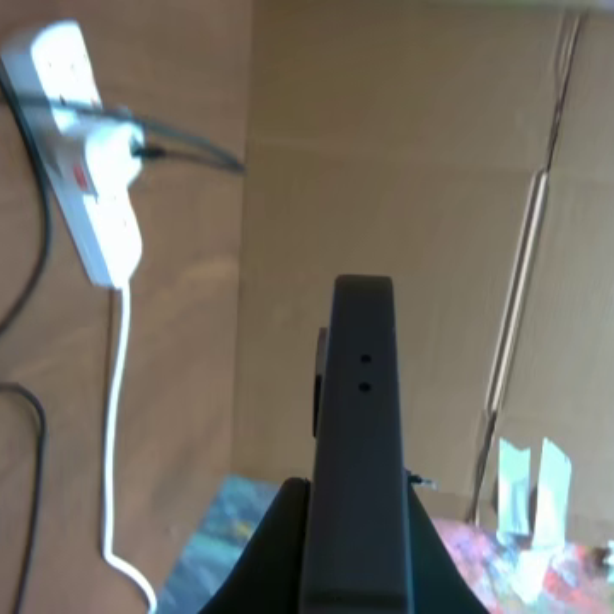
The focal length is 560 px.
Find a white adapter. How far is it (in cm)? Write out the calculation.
Location: (86, 144)
Opposite edges: (47, 170), (142, 132)
Size in pixels = √((142 − 47)² + (170 − 132)²) = 102 px
Actual size ≈ 7.2 cm
Distance from the camera = focal length × actual size / size in pixels = 560 × 7.2 / 102 = 39.5 cm
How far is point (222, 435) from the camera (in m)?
0.943
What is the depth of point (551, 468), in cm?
92.2
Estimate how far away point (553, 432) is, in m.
0.905
